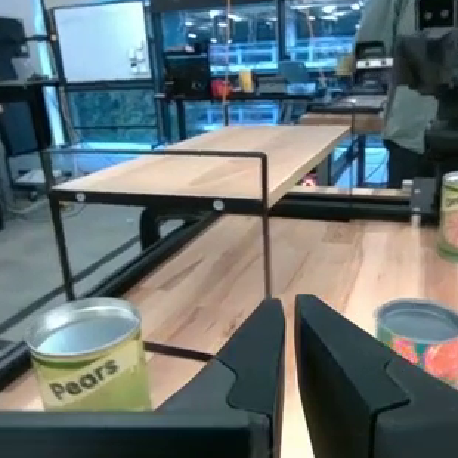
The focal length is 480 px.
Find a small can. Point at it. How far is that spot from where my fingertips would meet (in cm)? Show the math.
Where the fingertips would meet: pixel (285, 317), depth ~ 11.0 cm
Small can: pixel (83, 337), depth ~ 29.0 cm
Forward = object depth - fingertip depth = 29.0 - 11.0 = 18.0 cm
Right of the fingertips ~ -10.6 cm
Down from the fingertips ~ 4.4 cm
Distance = sqrt(forward**2 + right**2 + down**2) = sqrt(18.0**2 + (-10.6)**2 + 4.4**2) = 21.3 cm
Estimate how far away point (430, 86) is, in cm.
54.3
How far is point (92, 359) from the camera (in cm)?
26.5
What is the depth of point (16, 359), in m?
0.41
